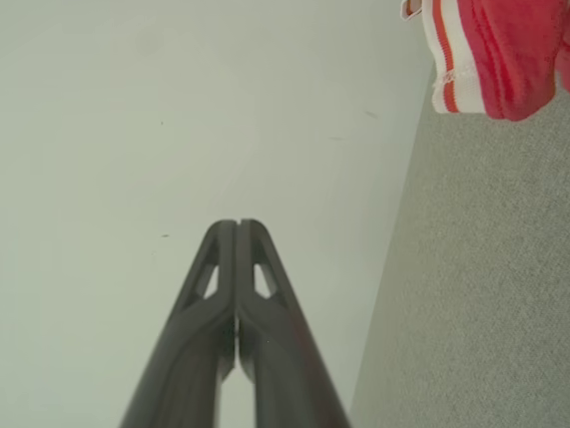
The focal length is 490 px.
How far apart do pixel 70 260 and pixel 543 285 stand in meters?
0.563

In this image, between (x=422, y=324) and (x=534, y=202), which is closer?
(x=534, y=202)

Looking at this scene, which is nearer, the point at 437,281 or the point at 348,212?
the point at 437,281

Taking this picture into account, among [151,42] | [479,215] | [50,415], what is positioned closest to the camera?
[479,215]

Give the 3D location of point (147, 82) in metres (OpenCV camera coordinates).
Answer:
(-0.149, -0.142, 0.519)

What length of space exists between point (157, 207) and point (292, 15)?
278mm

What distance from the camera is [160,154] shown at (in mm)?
566

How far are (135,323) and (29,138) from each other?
11.71 inches

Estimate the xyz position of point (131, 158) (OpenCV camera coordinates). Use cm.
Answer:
(-17.9, -6.4, 56.3)

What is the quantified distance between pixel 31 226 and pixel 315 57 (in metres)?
0.399

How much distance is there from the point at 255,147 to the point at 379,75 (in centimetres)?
16.0

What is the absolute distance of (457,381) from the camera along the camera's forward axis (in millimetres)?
300

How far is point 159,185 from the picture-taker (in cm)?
58.6

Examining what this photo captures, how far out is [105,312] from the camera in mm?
678

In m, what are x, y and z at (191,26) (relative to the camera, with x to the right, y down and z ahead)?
(-0.096, -0.193, 0.493)

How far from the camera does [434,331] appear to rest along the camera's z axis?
33.6 centimetres

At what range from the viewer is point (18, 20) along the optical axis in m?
0.469

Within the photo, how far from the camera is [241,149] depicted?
573mm

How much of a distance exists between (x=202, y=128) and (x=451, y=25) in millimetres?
411

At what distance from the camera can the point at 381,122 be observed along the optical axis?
22.36 inches

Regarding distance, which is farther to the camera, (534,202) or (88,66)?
(88,66)

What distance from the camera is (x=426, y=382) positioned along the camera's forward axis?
34.8 centimetres

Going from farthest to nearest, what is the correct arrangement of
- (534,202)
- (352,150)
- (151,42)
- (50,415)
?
(50,415)
(352,150)
(151,42)
(534,202)
